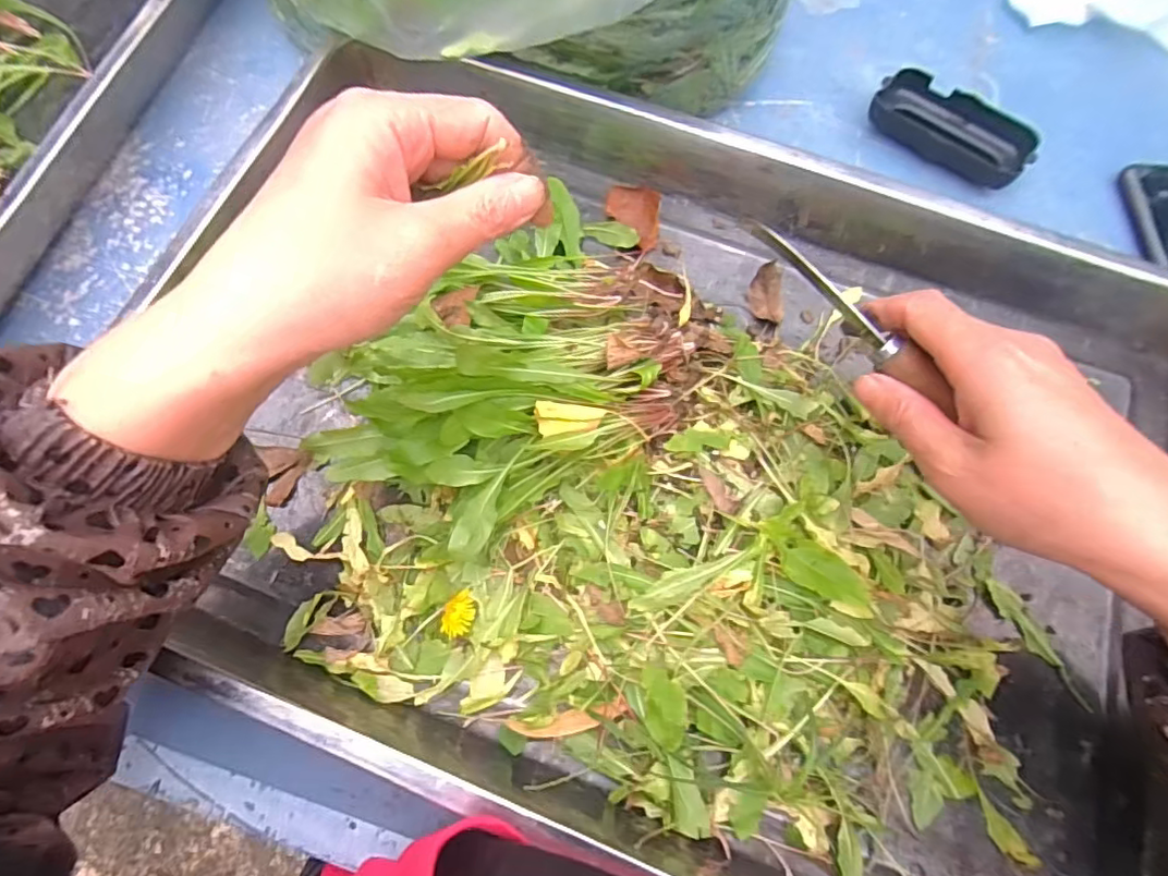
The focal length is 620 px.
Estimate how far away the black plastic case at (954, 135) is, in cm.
43.5
